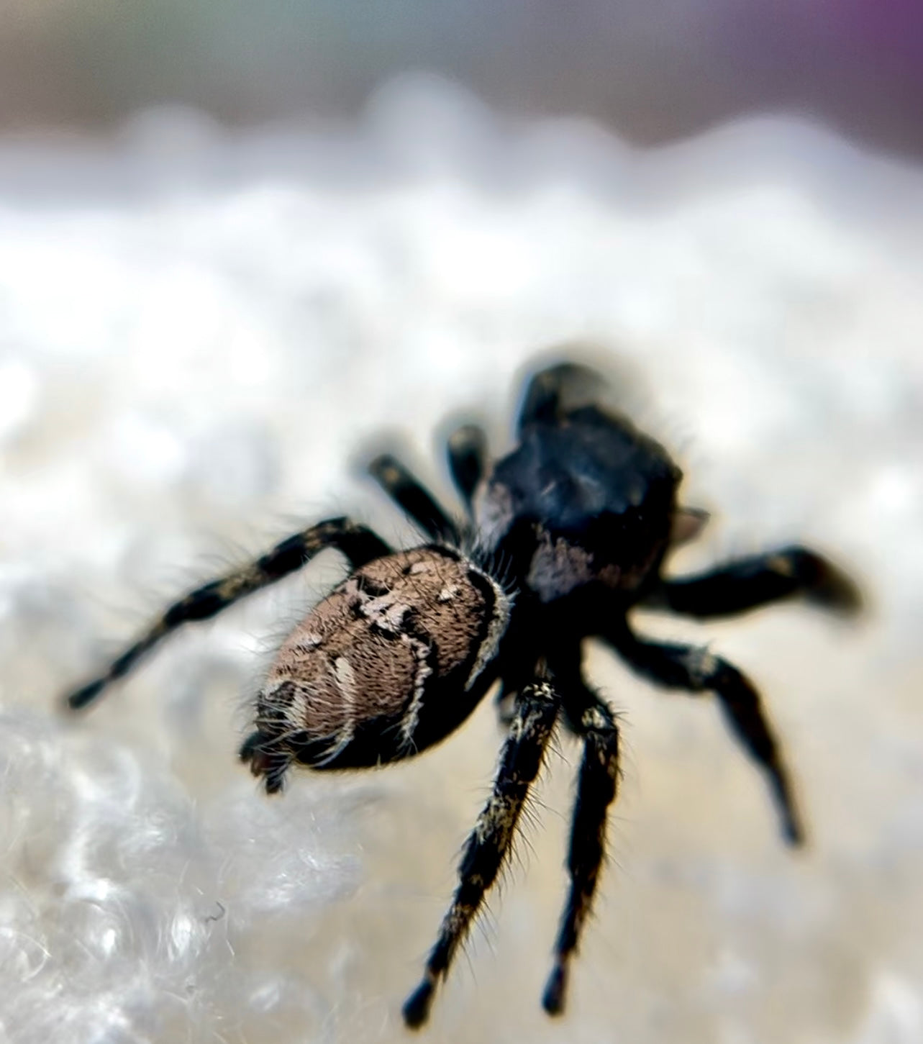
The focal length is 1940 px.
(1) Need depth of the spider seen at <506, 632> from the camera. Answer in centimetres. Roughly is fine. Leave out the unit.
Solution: 3
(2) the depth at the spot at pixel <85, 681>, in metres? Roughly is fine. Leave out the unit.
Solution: 0.03
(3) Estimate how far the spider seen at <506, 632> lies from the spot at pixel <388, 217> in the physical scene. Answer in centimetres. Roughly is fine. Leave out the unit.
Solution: 1
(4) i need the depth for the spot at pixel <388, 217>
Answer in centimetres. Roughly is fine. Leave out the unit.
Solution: 3
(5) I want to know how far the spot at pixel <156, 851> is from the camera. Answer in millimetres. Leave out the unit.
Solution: 24
